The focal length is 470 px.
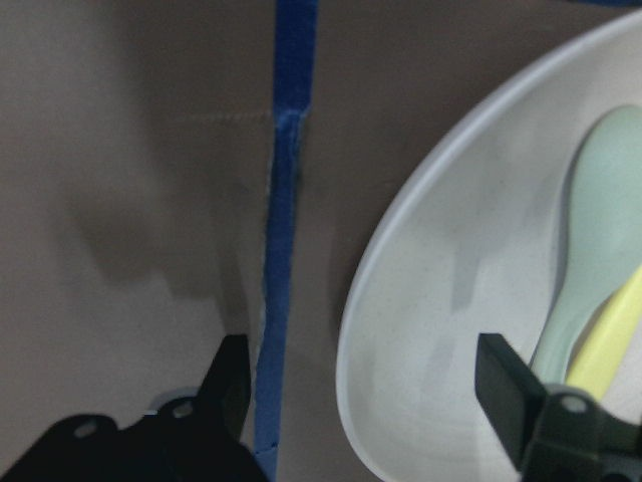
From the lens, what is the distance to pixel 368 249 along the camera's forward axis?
5.90 inches

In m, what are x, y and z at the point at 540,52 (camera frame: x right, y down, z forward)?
(0.060, -0.054, 0.134)

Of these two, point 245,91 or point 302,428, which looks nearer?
point 245,91

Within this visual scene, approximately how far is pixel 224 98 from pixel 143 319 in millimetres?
72

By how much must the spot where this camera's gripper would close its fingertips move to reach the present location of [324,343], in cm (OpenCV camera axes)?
(-1.3, -0.1, 1.1)

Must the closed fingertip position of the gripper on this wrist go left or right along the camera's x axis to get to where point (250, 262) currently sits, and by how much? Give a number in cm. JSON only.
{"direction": "left", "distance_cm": 3.6}

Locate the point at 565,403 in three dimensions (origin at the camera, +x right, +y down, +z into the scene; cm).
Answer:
(5.2, 3.6, 10.2)

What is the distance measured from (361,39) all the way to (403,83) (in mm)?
17

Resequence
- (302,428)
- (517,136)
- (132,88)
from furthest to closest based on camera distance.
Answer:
(302,428), (517,136), (132,88)

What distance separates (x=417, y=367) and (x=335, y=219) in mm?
73

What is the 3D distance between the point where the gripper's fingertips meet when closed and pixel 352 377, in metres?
0.010

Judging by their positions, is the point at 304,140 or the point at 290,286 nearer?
the point at 304,140

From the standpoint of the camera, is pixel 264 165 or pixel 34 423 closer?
pixel 264 165

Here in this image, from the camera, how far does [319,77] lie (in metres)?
0.120

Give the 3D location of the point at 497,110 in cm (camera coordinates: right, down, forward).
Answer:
(4.7, -3.6, 13.2)

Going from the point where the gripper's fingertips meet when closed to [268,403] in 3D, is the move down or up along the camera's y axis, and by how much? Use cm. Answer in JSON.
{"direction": "down", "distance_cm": 2.3}

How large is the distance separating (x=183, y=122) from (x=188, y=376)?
0.088m

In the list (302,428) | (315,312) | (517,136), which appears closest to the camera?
(517,136)

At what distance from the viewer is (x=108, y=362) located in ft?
0.485

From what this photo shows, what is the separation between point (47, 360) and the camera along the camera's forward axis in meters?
0.141

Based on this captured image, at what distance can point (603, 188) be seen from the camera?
0.489 feet

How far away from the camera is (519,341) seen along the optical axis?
18.7 centimetres

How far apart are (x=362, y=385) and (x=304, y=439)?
0.049 metres

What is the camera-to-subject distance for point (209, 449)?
8.6cm

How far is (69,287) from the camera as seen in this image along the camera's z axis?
13.1 centimetres

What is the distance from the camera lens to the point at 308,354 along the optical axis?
17.1 centimetres

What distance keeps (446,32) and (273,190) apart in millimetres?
63
